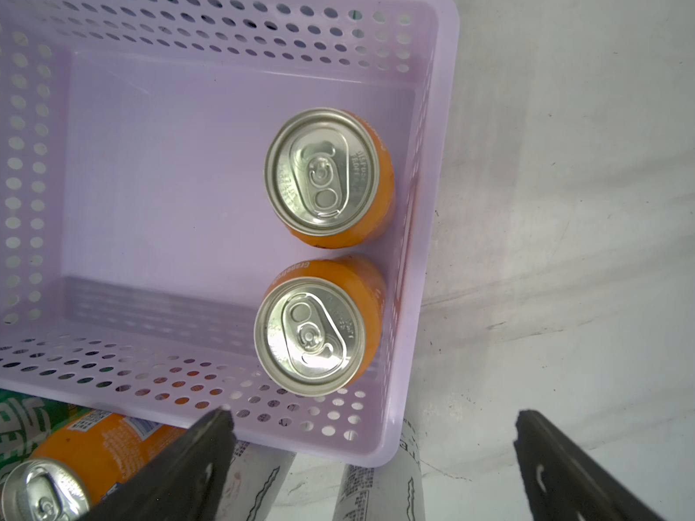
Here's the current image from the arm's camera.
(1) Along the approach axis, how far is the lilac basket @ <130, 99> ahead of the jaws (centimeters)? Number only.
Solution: 22.4
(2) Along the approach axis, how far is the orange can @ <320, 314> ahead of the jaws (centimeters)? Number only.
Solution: 5.1
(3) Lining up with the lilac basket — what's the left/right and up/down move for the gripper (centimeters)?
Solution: left 21.7, up 9.0
